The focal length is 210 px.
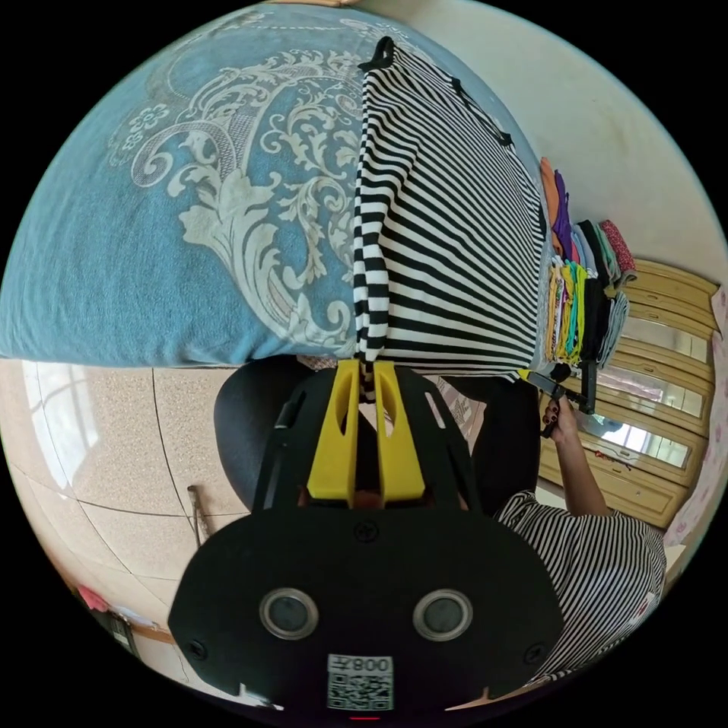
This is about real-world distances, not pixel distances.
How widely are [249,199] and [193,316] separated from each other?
12.7cm

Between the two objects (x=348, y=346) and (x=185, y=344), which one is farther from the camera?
(x=348, y=346)

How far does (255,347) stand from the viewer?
0.212 metres

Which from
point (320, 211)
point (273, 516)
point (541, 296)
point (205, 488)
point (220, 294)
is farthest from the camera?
point (205, 488)

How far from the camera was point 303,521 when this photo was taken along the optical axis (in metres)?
0.048

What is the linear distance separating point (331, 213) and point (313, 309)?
4.68 inches

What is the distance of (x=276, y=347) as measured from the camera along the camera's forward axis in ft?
0.730

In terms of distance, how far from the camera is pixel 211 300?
159mm

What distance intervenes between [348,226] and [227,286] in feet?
0.500

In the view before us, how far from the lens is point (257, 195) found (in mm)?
163

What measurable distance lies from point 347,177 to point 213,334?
0.793ft

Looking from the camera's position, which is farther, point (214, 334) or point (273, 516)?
point (214, 334)

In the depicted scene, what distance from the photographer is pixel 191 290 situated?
14.7 centimetres

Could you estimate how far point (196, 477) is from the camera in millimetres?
837

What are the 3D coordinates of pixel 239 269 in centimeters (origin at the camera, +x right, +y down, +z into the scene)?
(-11.5, -8.7, 16.7)

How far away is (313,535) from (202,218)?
24.6 centimetres

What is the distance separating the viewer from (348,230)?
225 millimetres

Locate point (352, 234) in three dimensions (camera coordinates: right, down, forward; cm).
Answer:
(-1.4, -15.4, 22.8)

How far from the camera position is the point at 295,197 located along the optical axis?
0.605 ft

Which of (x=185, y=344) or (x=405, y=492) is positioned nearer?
(x=405, y=492)

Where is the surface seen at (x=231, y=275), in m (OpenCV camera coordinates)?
(-0.120, -0.081, 0.164)

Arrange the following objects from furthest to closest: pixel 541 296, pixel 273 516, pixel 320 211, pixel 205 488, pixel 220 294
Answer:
pixel 205 488 → pixel 541 296 → pixel 320 211 → pixel 220 294 → pixel 273 516

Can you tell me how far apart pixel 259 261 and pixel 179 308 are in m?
0.086
